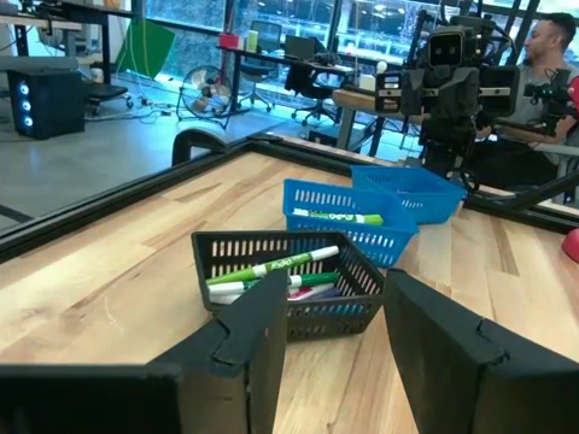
3D dist the point at (72, 19) to the point at (384, 175) ... 397 cm
3D dist the point at (144, 112) to the point at (97, 42) ... 95 cm
3D dist the point at (331, 133) to the point at (224, 198) ... 248 cm
